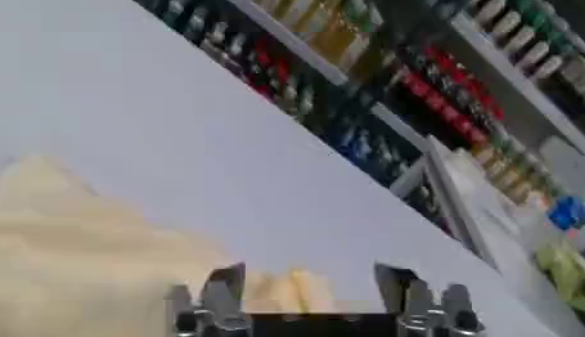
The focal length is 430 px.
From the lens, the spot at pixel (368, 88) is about 127.9 cm away.
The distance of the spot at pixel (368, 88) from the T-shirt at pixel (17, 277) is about 117.2 cm.
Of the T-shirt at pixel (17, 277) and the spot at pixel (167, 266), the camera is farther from the spot at pixel (167, 266).
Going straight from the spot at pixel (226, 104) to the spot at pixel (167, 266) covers 27.3 cm.
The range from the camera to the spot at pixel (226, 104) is 50.9 cm.
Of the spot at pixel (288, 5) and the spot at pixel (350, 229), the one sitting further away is the spot at pixel (288, 5).
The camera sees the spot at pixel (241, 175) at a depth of 42.6 cm.
